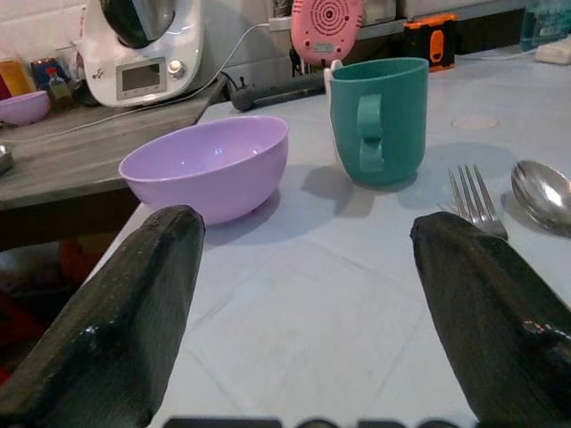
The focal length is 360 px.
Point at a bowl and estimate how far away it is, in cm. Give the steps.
Pixel: (230, 178)
Endpoints: (132, 190), (286, 157)
Apparent size = √((286 − 132)² + (190 − 157)²) = 157 px
Real size ≈ 11.9 cm
Depth = focal length × real size ÷ apparent size = 360 × 11.9 ÷ 157 = 27.3 cm
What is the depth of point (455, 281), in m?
0.079
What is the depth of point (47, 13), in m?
1.022
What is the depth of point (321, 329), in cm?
19.6
